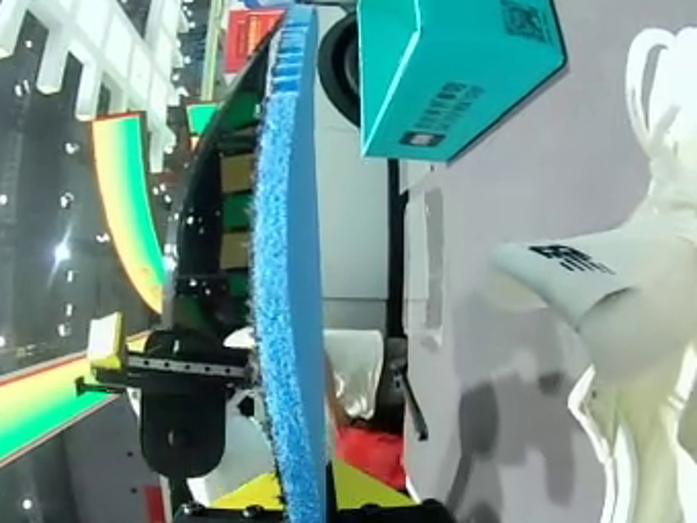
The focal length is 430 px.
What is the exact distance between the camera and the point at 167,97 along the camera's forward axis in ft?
20.88

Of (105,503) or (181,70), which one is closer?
(105,503)

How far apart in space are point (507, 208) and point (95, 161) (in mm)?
6943

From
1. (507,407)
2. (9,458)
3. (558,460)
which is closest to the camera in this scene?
(558,460)

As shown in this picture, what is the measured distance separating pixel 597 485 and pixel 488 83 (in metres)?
0.37

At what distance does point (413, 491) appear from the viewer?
831 mm

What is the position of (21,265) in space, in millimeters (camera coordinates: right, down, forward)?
(-4404, -61, 4695)

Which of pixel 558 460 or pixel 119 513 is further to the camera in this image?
pixel 119 513

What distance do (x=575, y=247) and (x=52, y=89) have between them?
273.76 inches

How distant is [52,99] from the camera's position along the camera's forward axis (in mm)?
5081

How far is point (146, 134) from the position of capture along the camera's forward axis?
6077 mm

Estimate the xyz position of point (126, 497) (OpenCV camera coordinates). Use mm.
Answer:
(-3378, 3563, 5299)

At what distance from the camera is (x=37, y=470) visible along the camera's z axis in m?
4.44

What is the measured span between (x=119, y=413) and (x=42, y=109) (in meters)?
4.71

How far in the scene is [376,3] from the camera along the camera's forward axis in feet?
2.14

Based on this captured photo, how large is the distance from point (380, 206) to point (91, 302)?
5.47 m

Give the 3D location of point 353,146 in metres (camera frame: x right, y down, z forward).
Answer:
(0.038, -0.723, 2.674)

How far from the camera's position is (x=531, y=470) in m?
0.38

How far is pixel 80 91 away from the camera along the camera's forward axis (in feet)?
18.51

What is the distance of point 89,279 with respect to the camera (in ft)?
19.62

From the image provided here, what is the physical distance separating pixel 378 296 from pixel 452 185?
1.99 m

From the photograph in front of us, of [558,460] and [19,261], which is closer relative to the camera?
[558,460]

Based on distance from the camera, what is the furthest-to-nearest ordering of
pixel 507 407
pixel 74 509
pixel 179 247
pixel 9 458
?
1. pixel 74 509
2. pixel 9 458
3. pixel 179 247
4. pixel 507 407
